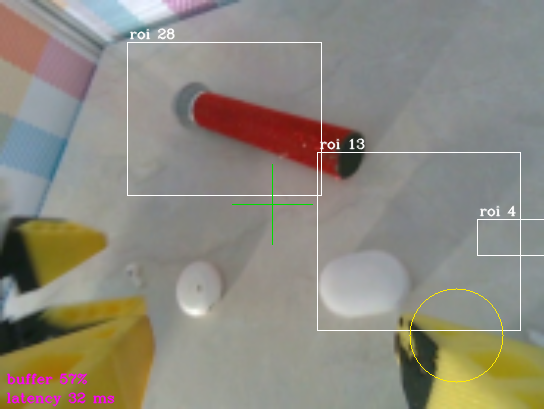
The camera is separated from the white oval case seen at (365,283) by 21.9 cm.
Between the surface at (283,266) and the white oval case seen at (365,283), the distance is 8.5 cm.
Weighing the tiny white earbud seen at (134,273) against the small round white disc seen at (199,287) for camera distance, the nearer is the small round white disc.
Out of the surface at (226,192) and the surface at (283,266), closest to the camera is the surface at (283,266).
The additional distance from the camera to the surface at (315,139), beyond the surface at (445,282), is 4.4 cm.
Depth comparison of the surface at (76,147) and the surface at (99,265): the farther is the surface at (76,147).
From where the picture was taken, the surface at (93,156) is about 54.7 cm away.
